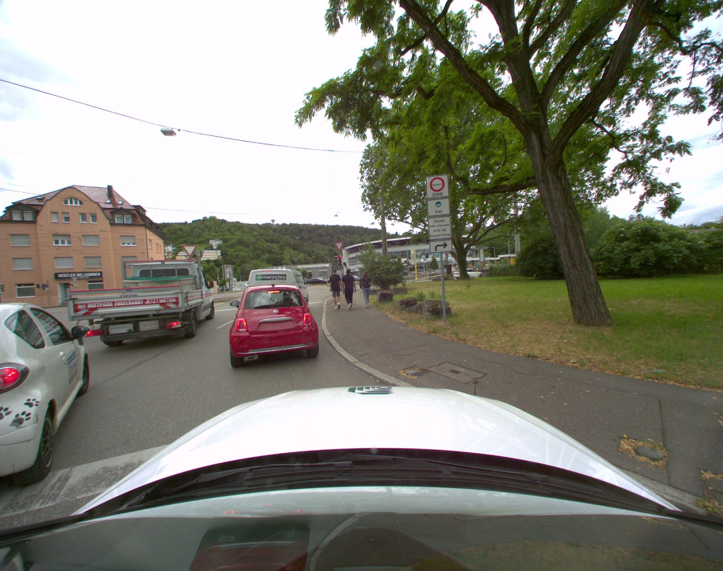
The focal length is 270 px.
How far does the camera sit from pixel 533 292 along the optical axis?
11954 millimetres

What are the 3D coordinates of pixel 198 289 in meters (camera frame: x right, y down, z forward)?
(-5.67, 0.20, 9.15)

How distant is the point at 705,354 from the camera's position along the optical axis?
376 centimetres

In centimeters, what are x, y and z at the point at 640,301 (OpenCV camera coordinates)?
(806, 51, 796)

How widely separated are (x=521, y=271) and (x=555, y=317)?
71.1 ft

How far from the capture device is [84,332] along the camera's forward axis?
368cm

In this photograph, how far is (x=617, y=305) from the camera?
773 cm

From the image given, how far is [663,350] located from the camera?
158 inches

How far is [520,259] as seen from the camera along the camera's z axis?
25574 millimetres

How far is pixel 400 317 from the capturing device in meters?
8.98

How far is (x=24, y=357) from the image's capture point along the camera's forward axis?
212 centimetres

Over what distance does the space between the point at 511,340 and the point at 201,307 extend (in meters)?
9.42

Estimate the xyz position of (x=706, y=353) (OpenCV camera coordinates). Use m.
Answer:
(4.81, 0.97, 3.82)

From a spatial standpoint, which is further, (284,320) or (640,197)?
(640,197)

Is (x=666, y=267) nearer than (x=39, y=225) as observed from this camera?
Yes

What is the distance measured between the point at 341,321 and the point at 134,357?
5340 millimetres

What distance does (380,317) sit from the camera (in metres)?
9.47

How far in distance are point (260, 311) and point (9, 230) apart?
5605 centimetres

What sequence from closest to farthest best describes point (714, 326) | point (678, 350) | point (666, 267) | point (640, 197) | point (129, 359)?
point (678, 350)
point (714, 326)
point (129, 359)
point (640, 197)
point (666, 267)

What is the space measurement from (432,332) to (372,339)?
63.6 inches

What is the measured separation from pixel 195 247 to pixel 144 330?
37.9 ft

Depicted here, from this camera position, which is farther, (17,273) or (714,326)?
(17,273)

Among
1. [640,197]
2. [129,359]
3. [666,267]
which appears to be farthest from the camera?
[666,267]
